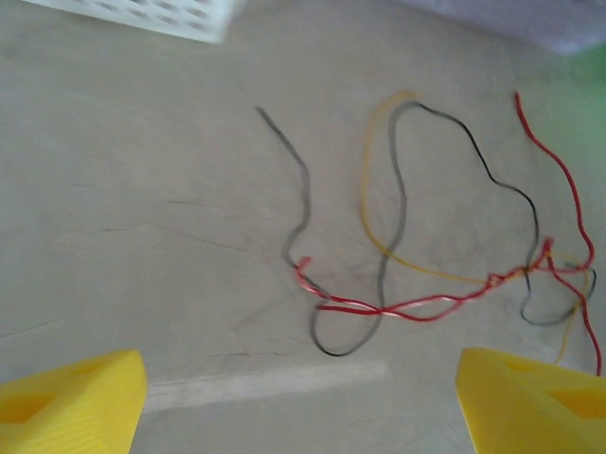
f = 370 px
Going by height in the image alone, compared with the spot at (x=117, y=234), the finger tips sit lower.
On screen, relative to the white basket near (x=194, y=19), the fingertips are lower.
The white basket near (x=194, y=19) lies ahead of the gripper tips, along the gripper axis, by 15.4 centimeters.
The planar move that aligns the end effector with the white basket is 5.4 centimeters to the left and 8.6 centimeters up.
